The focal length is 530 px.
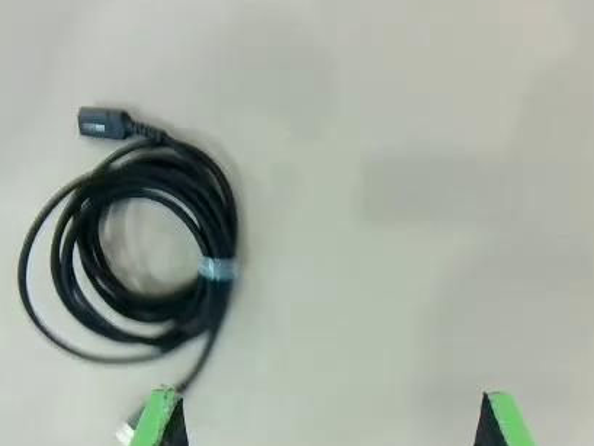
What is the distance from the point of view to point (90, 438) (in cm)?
32.1

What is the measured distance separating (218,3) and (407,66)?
110mm

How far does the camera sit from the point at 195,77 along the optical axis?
28.5cm

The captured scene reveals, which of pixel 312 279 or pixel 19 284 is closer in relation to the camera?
pixel 312 279

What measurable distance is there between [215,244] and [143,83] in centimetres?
10.5

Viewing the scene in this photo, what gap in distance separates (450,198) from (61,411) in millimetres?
287

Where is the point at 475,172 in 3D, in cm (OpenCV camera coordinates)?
(9.3, -2.8, 26.6)

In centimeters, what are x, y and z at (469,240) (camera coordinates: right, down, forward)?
(9.1, 0.8, 27.0)

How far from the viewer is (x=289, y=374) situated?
29.3cm

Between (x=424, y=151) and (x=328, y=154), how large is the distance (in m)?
0.050

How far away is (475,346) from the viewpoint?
0.275m

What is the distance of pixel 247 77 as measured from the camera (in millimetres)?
280

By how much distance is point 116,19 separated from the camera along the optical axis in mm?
289

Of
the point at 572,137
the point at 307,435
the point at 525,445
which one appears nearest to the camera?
the point at 525,445

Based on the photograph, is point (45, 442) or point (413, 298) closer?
point (413, 298)

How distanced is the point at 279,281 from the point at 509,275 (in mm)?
126

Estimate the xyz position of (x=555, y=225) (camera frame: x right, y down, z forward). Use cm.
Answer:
(13.9, 0.0, 26.1)

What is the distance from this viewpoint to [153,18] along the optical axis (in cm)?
28.5

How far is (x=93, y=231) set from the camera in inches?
11.49

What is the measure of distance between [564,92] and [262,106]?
0.537 feet

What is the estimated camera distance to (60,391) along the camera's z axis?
32.1 centimetres

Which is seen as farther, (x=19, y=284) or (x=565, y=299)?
(x=19, y=284)

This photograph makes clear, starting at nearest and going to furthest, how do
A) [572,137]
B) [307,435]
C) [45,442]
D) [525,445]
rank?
[525,445], [572,137], [307,435], [45,442]
